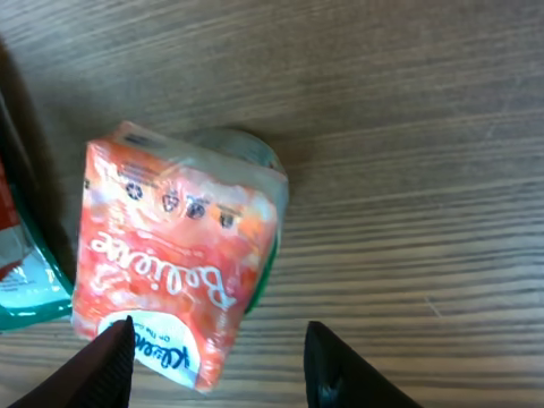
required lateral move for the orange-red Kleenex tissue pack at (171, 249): Left.
